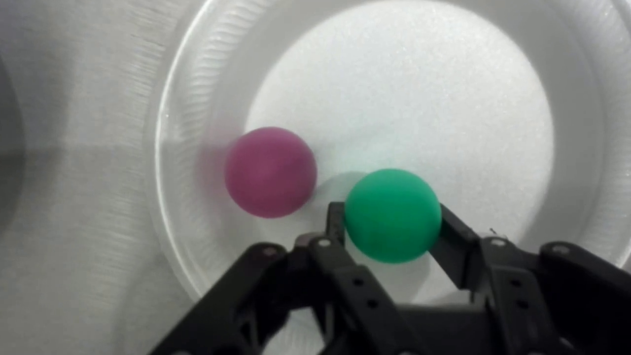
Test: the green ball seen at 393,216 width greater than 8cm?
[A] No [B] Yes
A

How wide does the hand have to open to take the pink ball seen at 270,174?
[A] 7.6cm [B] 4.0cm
B

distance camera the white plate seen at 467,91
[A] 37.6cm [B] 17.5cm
B

